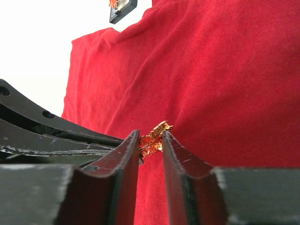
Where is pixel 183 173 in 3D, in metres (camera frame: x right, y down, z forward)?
(0.011, 0.021, 0.063)

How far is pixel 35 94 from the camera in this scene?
0.612 metres

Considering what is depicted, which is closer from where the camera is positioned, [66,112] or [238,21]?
[238,21]

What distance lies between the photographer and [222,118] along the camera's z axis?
5.03 inches

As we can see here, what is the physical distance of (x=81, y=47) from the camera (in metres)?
0.419

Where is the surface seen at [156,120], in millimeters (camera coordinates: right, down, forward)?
(4, 8, 188)

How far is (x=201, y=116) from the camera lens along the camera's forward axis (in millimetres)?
142

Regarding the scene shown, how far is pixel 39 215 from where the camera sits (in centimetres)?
2.9

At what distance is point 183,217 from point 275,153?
68mm

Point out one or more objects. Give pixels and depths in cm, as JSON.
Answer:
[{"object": "gold-orange brooch", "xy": [155, 137], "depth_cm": 14.6}, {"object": "cloth", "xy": [225, 70], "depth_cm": 12.9}]

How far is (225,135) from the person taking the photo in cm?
12.6

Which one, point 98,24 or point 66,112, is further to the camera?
point 66,112

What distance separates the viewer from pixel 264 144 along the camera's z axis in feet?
0.348

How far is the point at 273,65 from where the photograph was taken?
0.105 meters

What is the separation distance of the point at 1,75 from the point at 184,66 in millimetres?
621

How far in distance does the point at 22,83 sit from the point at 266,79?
683 millimetres

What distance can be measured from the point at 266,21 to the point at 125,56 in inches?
7.07

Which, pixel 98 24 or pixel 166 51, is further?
pixel 98 24
